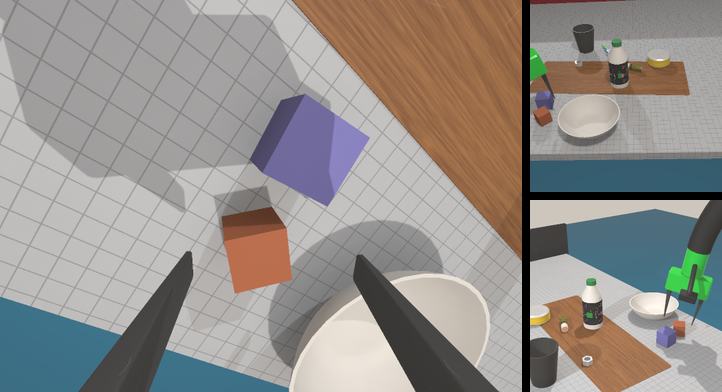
[request] quick q: the spot at (243, 350) under 10cm from the cam? (Y/N)
[reply] N
[request] What's the camera's distance to the bowl located at (365, 347) in cm? Just the number.
[reply] 22.6
[request] Would the spot at (336, 331) be more than 10cm from the camera in this shot? (Y/N)
[reply] Y
[request] Find the real distance, not the image one, between the spot at (198, 44) and the block located at (256, 249). (Unit: cm) Just the number.
[reply] 11.6
[request] Estimate the camera's range to the block located at (256, 249). (Unit: cm) Just the number.
[reply] 13.6
[request] Is the separation between the spot at (83, 73) and the camera under 9cm? (Y/N)
[reply] N
